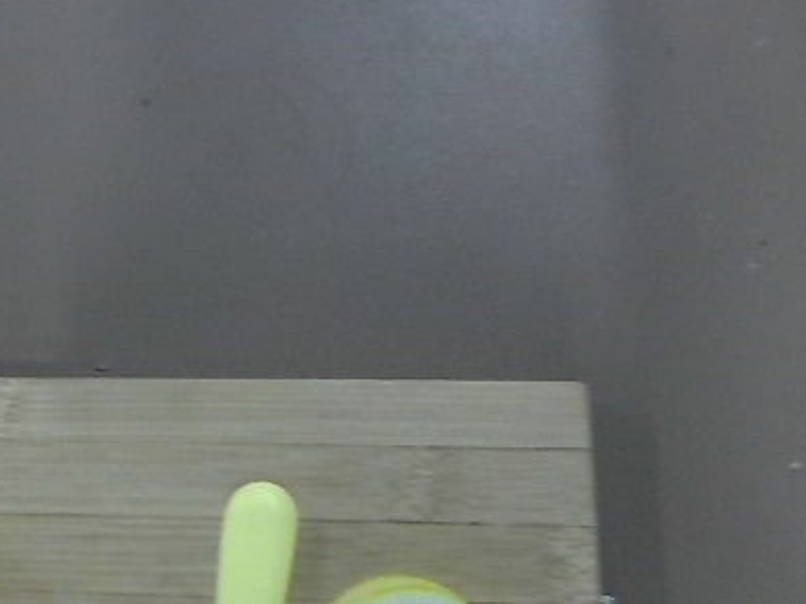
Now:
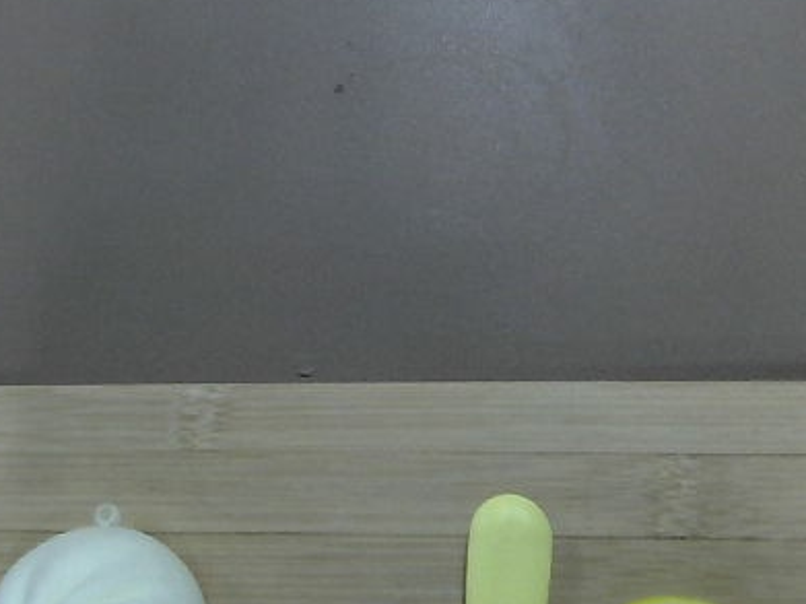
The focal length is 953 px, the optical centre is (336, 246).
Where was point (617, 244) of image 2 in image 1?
[390, 252]
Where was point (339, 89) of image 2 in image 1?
[147, 104]
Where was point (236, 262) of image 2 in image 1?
[44, 265]
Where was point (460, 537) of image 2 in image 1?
[220, 519]
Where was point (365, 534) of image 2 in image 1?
[137, 517]
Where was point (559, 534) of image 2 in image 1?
[308, 518]
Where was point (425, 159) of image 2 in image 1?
[222, 171]
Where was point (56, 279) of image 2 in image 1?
out of view
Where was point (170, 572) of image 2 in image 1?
out of view
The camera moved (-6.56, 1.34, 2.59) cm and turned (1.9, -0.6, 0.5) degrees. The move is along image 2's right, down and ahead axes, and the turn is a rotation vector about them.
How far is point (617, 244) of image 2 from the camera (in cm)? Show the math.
Match in image 1: (390, 252)
Lens distortion: small
Without the rotation = (390, 252) rotated by (-1.9, 0.6, -0.5) degrees = (400, 283)
Parallax in x = 400 − 617 = -217 px
Pixels from centre = 400 − 336 = 64 px
Depth = (focal length × move right − pixels from centre × move ahead) / parallax = (953 × (-6.56) − 64 × 2.59) / (-217) = (-6251.68 − 165.76) / (-217) = -6417.44 / (-217) = 29.6 cm
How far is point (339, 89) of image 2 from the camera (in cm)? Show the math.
Match in image 1: (147, 104)
Lens distortion: small
Without the rotation = (147, 104) rotated by (-1.9, 0.6, -0.5) degrees = (157, 138)
Parallax in x = 157 − 339 = -182 px
Pixels from centre = 157 − 336 = -179 px
Depth = (focal length × move right − pixels from centre × move ahead) / parallax = (953 × (-6.56) − (-179) × 2.59) / (-182) = (-6251.68 − (-463.61)) / (-182) = -5788.07 / (-182) = 31.8 cm
